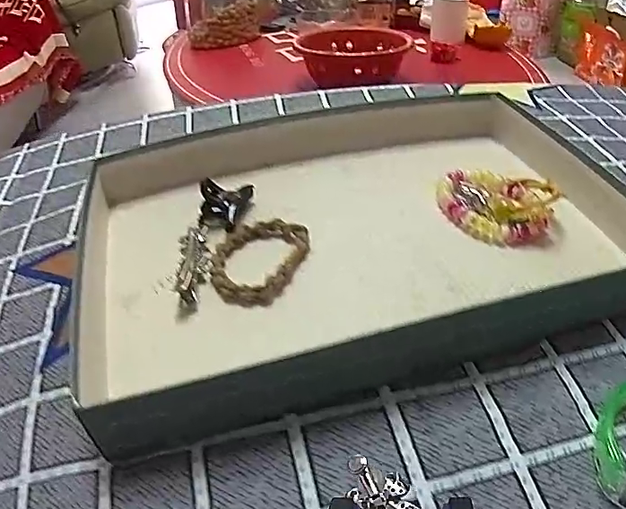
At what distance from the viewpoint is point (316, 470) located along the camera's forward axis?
0.621 feet

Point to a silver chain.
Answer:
(193, 276)

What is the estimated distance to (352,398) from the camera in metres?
0.215

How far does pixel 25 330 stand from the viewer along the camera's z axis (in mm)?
267

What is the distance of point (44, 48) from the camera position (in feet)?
5.829

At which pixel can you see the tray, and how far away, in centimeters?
[379, 356], 20.5 centimeters

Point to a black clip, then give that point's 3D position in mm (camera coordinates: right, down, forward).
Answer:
[224, 201], at (-49, -30, 307)

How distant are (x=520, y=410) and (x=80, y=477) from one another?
179 millimetres

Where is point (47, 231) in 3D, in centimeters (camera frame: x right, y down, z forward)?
(-17.9, -2.3, 34.4)

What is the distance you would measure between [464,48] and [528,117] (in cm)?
74.6

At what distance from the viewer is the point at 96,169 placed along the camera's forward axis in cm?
33.5

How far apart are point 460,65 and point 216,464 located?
0.896 m

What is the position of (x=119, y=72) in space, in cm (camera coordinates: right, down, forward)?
(-94.3, -90.6, 248.1)

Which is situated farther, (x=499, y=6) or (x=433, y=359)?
(x=499, y=6)

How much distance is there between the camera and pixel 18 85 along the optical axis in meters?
1.528

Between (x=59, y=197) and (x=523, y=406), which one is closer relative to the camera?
(x=523, y=406)

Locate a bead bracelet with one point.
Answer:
(498, 206)

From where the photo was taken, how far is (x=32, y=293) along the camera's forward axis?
29.2cm

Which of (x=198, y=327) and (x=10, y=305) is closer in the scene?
(x=198, y=327)

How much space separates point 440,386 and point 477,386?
0.015m

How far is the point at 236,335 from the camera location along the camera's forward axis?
0.245 metres

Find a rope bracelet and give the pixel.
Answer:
[260,262]
